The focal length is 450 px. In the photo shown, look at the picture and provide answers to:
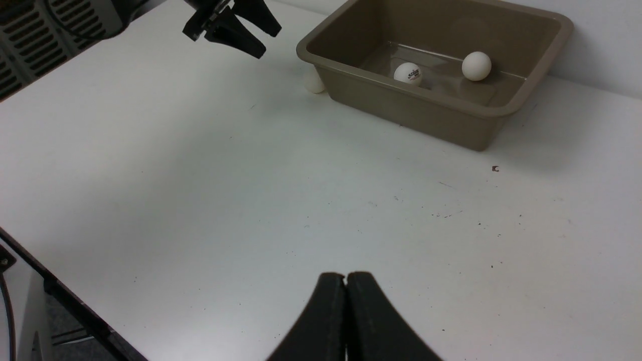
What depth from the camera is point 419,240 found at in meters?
0.503

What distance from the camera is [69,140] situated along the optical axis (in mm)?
696

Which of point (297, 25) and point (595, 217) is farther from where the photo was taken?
point (297, 25)

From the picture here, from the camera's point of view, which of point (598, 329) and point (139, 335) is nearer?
point (598, 329)

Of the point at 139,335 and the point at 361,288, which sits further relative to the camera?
the point at 139,335

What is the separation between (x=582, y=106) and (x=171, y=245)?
55.6 cm

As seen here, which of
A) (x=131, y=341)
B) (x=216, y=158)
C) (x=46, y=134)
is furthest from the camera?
(x=46, y=134)

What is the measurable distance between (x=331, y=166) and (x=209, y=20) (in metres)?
0.239

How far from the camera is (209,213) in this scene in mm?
565

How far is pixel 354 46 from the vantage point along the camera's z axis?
0.706 metres

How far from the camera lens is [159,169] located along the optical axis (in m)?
0.629

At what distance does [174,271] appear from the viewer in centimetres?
51.6

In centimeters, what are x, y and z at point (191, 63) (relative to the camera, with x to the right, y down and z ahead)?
(-24.3, -21.9, 79.5)

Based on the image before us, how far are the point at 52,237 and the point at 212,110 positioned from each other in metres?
0.278

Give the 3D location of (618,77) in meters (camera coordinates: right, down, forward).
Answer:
(0.384, -0.149, 0.610)

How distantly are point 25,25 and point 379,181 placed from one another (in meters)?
0.853

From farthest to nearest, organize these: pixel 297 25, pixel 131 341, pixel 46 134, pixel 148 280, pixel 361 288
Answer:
pixel 297 25
pixel 46 134
pixel 148 280
pixel 131 341
pixel 361 288

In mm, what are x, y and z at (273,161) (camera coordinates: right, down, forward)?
(-77, -37, 613)

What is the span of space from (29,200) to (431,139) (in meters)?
0.547

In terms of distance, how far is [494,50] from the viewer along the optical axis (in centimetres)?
66.3

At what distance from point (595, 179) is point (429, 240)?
0.210 m

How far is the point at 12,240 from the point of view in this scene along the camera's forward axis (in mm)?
580

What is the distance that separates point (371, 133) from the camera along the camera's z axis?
62.6 centimetres
